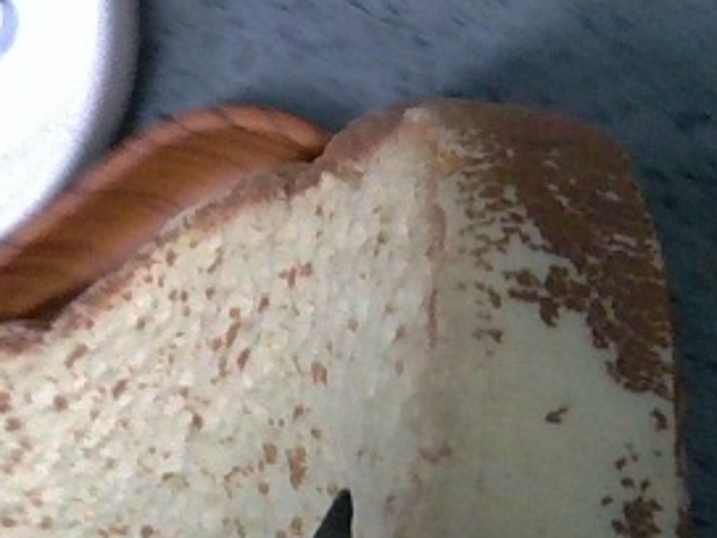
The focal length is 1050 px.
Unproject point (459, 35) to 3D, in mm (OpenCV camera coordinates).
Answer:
(14, -33, 147)

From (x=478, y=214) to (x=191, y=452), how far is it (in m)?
0.075

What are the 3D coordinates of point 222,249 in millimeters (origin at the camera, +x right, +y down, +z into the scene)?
(-18, -3, 136)

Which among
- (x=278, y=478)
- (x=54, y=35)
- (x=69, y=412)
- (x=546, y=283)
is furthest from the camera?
(x=54, y=35)

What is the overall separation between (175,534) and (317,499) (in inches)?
1.12

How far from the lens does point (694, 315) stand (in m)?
0.133

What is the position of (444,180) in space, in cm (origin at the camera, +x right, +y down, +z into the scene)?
(0.6, -0.6, 7.4)

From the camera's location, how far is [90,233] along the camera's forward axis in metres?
0.163

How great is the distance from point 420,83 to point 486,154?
0.249ft

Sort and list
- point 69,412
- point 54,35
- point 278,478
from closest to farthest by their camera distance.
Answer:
point 278,478
point 69,412
point 54,35

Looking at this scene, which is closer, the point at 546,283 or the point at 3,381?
the point at 546,283

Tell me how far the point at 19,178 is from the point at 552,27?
0.091 meters

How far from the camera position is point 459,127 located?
0.257 feet

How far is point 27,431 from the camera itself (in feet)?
0.522

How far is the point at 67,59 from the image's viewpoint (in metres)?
0.173

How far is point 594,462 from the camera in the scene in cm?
6.7

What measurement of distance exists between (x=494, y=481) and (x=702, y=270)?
0.076 metres

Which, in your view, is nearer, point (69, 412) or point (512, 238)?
point (512, 238)

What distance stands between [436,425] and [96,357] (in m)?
0.095

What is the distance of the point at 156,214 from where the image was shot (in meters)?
0.161

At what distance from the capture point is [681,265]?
0.438 feet

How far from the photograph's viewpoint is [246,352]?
0.426 ft
